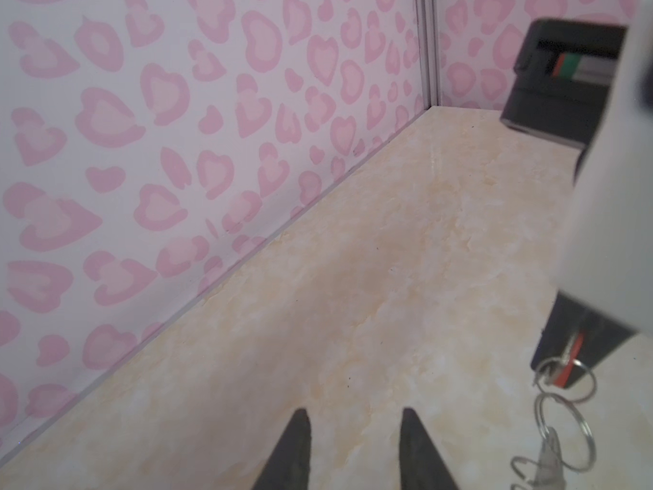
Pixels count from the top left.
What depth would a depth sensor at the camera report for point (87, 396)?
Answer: 416 millimeters.
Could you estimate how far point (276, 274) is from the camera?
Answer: 476 millimeters.
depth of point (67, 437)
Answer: 382 millimeters.
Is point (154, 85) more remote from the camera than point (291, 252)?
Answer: No.
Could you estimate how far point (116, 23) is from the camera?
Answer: 367 millimeters.
